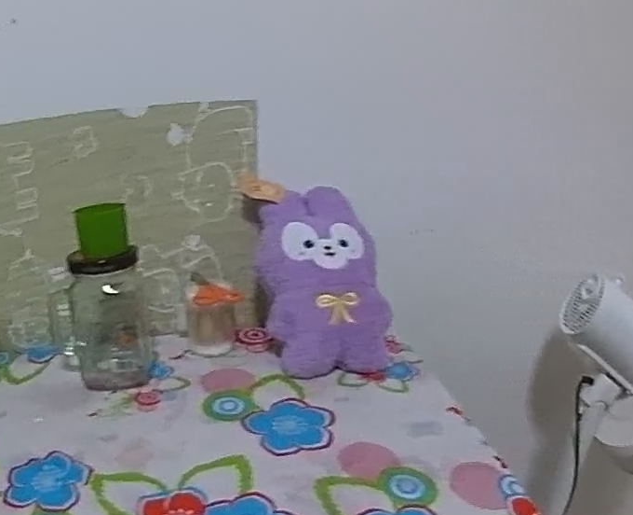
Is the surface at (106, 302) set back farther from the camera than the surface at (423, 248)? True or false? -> false
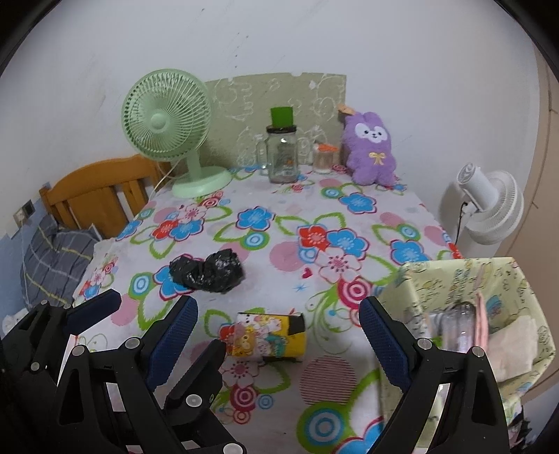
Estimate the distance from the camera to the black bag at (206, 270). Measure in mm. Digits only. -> 270
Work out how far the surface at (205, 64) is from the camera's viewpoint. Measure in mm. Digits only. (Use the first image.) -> 633
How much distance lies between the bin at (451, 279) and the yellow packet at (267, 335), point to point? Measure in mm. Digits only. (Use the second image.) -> 196
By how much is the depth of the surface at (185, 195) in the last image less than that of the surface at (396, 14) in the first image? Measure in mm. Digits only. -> 177
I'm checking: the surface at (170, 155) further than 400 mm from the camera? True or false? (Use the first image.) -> true
